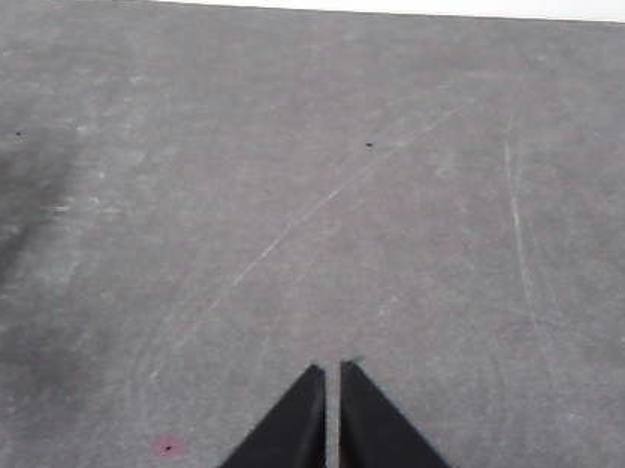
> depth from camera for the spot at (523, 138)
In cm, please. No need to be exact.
47
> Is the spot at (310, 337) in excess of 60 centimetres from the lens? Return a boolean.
false
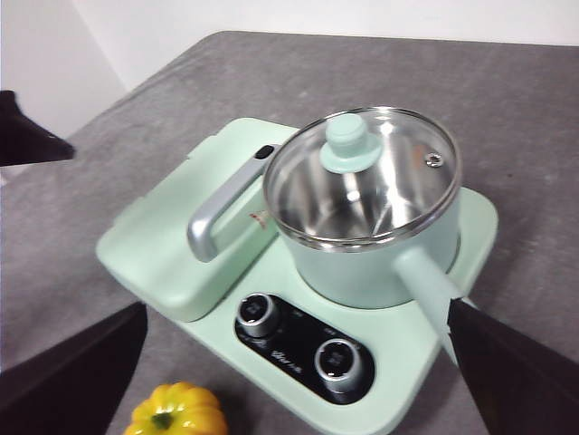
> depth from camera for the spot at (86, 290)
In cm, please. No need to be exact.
53
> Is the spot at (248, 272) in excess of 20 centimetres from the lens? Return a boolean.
true
